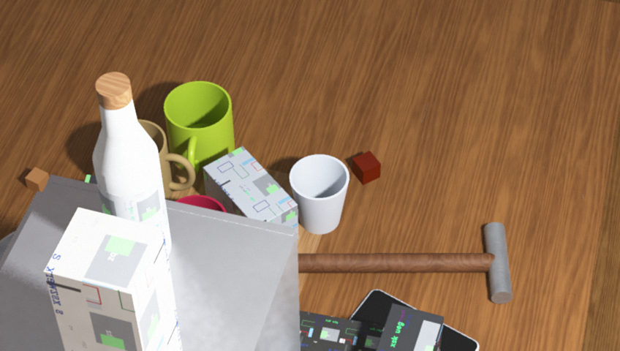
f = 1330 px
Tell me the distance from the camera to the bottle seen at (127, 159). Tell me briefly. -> About 1.20 m from the camera.
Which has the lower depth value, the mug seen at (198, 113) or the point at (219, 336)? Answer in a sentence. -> That would be the point at (219, 336).
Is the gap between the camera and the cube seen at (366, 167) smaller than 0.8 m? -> No
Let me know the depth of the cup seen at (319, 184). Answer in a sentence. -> That's 1.76 m.
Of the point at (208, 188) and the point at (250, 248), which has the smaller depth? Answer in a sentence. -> Pretty sure it's the point at (250, 248).
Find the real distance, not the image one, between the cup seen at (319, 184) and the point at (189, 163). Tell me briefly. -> Estimated: 0.17 m.
